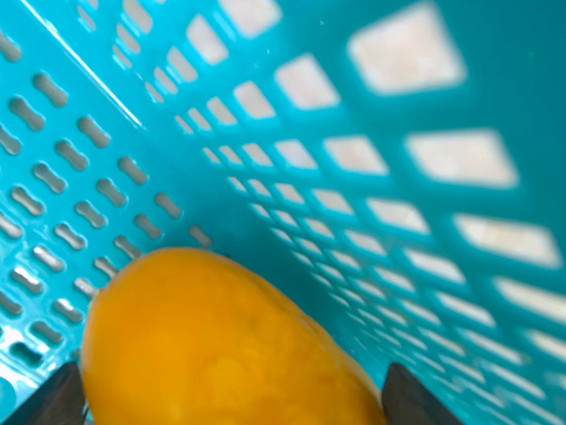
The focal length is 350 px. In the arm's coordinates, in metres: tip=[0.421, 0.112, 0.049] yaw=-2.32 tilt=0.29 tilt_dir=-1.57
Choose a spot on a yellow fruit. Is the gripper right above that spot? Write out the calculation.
Yellow fruit: pixel (238, 415)
Where the gripper would land: (241, 388)
Offset right in the picture ≈ -0.005 m
Offset up in the picture ≈ 0.009 m, ignoring height (the point only appears below the landing spot because of the viewpoint)
Picture right, in the arm's axes = (cos(yaw), sin(yaw)) = (cos(-2.32), sin(-2.32)) = (-0.681, -0.732)
Picture up, in the arm's axes = (-sin(yaw), cos(yaw)) = (0.732, -0.681)
Move = offset right × picture right + offset up × picture up = -0.005 × (-0.681, -0.732) + 0.009 × (0.732, -0.681) = (0.010, -0.002) m
New position = tip + move = (0.421, 0.112) + (0.010, -0.002) = (0.431, 0.110) m
Length of the move = √(0.010² + (-0.002)²) = 0.010 m
Lined up (within 0.02 m)? 0.010 < 0.02, so yes
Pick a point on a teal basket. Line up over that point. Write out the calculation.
Teal basket: pixel (128, 117)
Where the gripper would land: (241, 388)
Offset right in the picture ≈ -0.028 m
Offset up in the picture ≈ 0.065 m
Picture right, in the arm's axes = (cos(yaw), sin(yaw)) = (cos(-2.32), sin(-2.32)) = (-0.681, -0.732)
Picture up, in the arm's axes = (-sin(yaw), cos(yaw)) = (0.732, -0.681)
Move = offset right × picture right + offset up × picture up = -0.028 × (-0.681, -0.732) + 0.065 × (0.732, -0.681) = (0.067, -0.024) m
New position = tip + move = (0.421, 0.112) + (0.067, -0.024) = (0.488, 0.088) m
Length of the move = √(0.067² + (-0.024)²) = 0.071 m
Lined up to begin with (within 0.02 m)? 0.071 ≥ 0.02, so no
